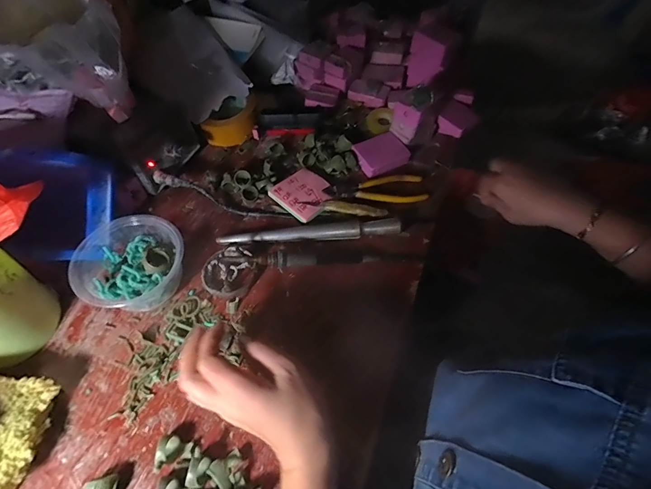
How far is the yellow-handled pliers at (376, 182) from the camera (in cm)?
50.2
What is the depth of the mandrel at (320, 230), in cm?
45.2
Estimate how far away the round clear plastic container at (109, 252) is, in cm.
39.3
